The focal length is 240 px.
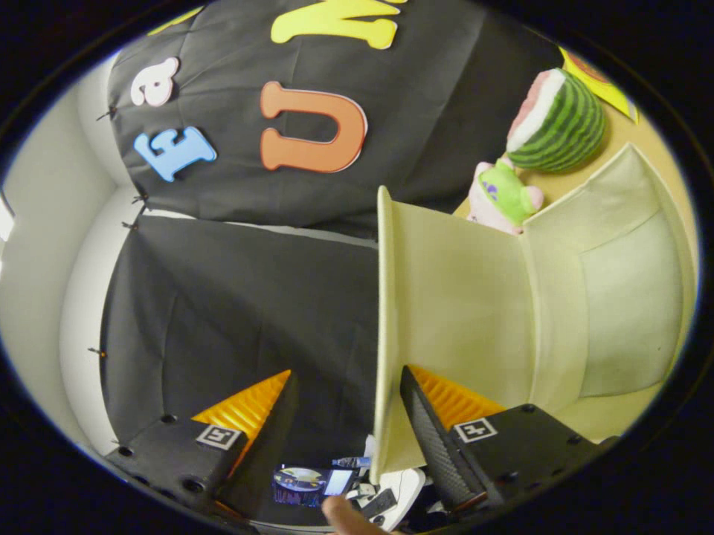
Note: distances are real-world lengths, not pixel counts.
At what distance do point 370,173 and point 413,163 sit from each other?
131 mm

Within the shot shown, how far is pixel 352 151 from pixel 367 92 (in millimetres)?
206

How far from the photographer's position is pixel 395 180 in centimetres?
65.9

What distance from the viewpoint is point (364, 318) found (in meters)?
0.789

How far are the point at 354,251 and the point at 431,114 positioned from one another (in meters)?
0.618

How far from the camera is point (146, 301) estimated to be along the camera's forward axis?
600 millimetres

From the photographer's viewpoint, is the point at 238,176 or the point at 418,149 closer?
the point at 418,149

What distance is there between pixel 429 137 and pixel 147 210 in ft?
4.061

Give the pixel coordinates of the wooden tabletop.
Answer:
(622, 140)

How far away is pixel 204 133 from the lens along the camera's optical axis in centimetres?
49.8

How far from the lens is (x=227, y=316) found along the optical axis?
675 millimetres

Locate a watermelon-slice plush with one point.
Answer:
(555,123)

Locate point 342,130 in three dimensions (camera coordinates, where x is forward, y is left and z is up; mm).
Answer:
(520, 33, 406)

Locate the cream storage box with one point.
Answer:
(629, 297)

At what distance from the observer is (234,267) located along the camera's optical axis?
30.21 inches

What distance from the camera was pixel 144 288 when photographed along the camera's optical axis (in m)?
0.617

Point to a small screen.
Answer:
(310, 482)

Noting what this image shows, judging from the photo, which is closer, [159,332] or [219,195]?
[159,332]

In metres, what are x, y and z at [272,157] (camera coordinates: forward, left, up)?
(0.610, 0.247, 0.376)

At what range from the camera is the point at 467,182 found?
2.032 ft

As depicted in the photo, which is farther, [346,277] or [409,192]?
[346,277]
